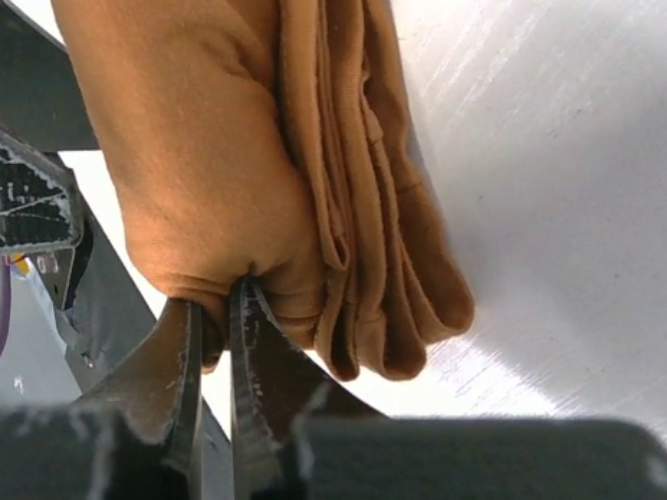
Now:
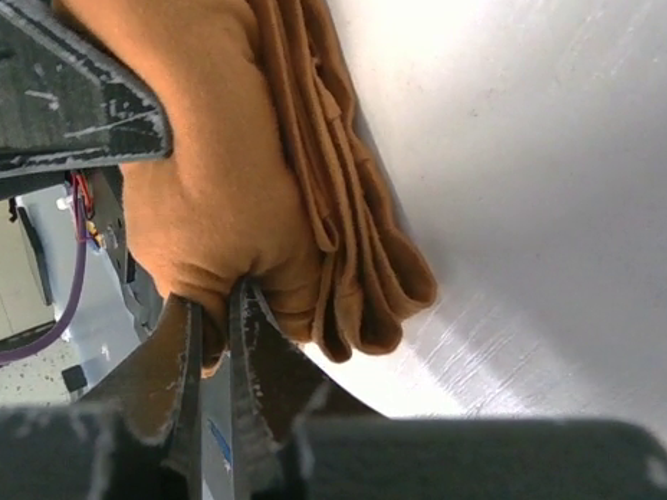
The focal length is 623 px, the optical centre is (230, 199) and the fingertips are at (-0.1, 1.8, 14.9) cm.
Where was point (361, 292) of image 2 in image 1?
[386, 317]
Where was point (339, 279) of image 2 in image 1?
[357, 301]
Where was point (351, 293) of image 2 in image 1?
[377, 319]
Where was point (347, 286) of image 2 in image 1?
[373, 312]
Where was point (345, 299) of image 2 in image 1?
[370, 325]
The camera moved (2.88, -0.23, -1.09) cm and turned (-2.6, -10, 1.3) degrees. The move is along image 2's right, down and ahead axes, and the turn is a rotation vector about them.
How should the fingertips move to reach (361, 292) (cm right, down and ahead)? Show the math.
Same point in image 1: (386, 317)
Lens distortion: small
Corrected for the turn = (386, 317) rotated by (2.6, 10, -1.3) degrees = (509, 289)
Parallax in x = 509 - 361 = 148 px
Pixels from centre = 509 - 230 = 279 px
Depth = (focal length * move right - pixels from centre * move ahead) / parallax = (623 * 2.88 - 279 * (-1.09)) / 148 = (1794.24 - (-304.11)) / 148 = 2098.35 / 148 = 14.2 cm
Right of the camera = (x - centre x) * depth / focal length = (361 - 230) * 14.2 / 623 = 3.0 cm
Down from the camera = (y - centre y) * depth / focal length = (292 - 199) * 14.2 / 623 = 2.1 cm
From the fingertips = (right, down, depth) - fingertips = (3.0, 2.1, 14.2) - (-0.1, 1.8, 14.9) = (3.1, 0.3, -0.7) cm
Between the fingers? maybe
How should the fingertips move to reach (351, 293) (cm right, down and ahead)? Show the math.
Same point in image 1: (377, 319)
Lens distortion: small
Corrected for the turn = (377, 319) rotated by (2.6, 10, -1.3) degrees = (499, 291)
Parallax in x = 499 - 351 = 148 px
Pixels from centre = 499 - 230 = 269 px
Depth = (focal length * move right - pixels from centre * move ahead) / parallax = (623 * 2.88 - 269 * (-1.09)) / 148 = (1794.24 - (-293.21)) / 148 = 2087.45 / 148 = 14.1 cm
Right of the camera = (x - centre x) * depth / focal length = (351 - 230) * 14.1 / 623 = 2.7 cm
Down from the camera = (y - centre y) * depth / focal length = (293 - 199) * 14.1 / 623 = 2.1 cm
From the fingertips = (right, down, depth) - fingertips = (2.7, 2.1, 14.1) - (-0.1, 1.8, 14.9) = (2.8, 0.3, -0.8) cm
Between the fingers? maybe
